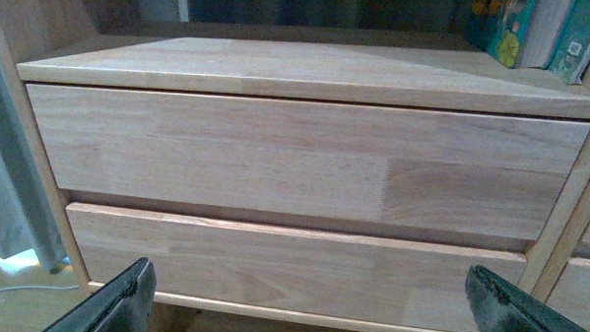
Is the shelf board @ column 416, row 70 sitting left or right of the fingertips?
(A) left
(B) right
(B)
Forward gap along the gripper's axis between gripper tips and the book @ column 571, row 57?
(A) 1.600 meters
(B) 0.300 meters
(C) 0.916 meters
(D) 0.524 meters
(B)
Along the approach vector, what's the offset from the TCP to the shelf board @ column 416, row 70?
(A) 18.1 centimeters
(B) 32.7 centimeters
(B)
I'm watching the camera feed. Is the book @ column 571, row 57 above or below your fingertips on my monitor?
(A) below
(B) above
(B)
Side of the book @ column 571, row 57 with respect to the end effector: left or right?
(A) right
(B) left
(A)
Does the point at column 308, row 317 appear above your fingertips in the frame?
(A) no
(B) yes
(A)
